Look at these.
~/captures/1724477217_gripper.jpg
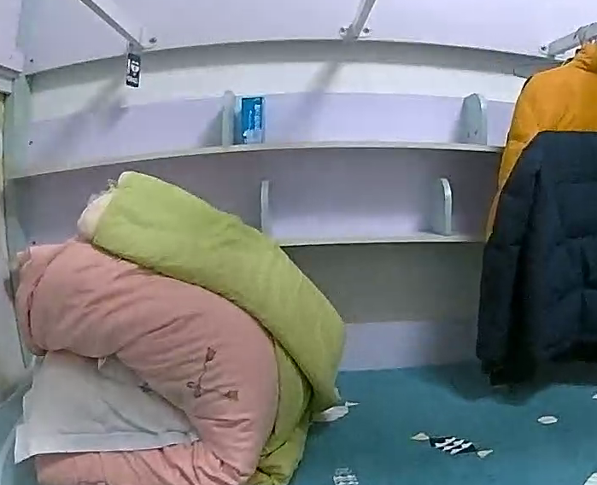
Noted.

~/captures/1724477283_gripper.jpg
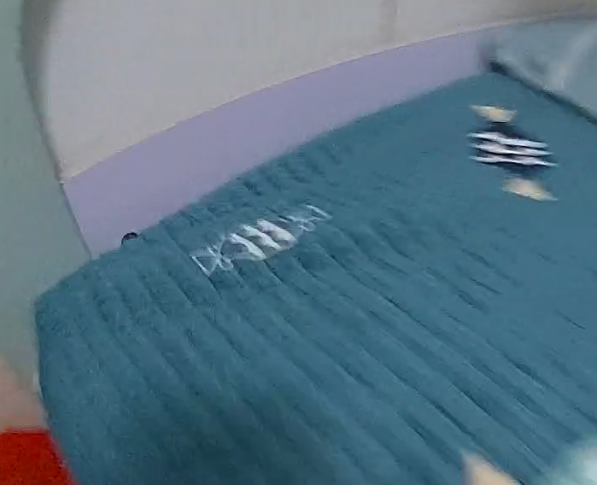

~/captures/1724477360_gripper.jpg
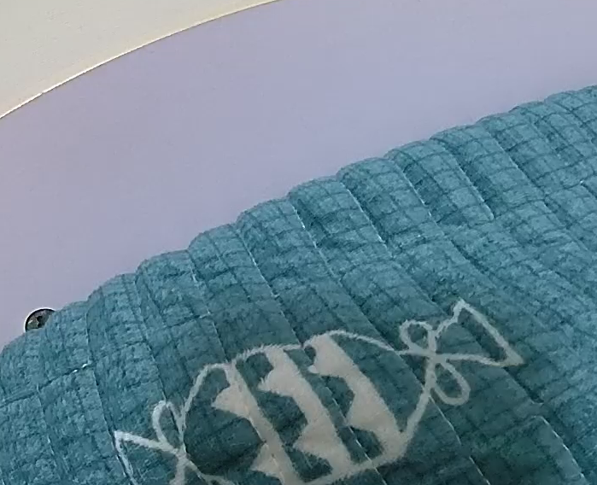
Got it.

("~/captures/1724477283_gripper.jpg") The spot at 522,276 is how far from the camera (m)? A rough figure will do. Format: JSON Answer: {"answer_m": 0.3}
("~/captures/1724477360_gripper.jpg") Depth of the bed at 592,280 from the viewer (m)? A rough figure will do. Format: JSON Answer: {"answer_m": 0.1}
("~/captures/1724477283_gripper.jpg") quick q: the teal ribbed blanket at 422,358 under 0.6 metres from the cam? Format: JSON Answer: {"answer": true}
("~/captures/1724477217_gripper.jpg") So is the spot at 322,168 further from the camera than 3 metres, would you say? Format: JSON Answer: {"answer": false}
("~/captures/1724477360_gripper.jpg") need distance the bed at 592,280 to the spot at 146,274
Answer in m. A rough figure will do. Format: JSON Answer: {"answer_m": 0.1}
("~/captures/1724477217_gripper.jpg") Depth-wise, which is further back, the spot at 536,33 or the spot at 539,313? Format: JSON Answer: {"answer": "spot at 536,33"}
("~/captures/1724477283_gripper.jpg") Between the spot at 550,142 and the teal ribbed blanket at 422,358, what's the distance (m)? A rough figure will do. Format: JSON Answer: {"answer_m": 0.3}
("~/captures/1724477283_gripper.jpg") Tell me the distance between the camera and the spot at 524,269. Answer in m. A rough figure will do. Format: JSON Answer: {"answer_m": 0.3}
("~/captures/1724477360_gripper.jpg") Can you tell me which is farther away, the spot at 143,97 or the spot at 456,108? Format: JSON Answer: {"answer": "spot at 456,108"}
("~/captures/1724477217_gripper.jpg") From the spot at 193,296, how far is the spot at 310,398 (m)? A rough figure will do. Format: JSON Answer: {"answer_m": 0.3}
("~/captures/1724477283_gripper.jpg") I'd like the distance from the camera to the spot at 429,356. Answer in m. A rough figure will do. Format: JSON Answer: {"answer_m": 0.3}
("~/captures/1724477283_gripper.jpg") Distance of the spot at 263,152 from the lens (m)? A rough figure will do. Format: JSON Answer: {"answer_m": 0.4}
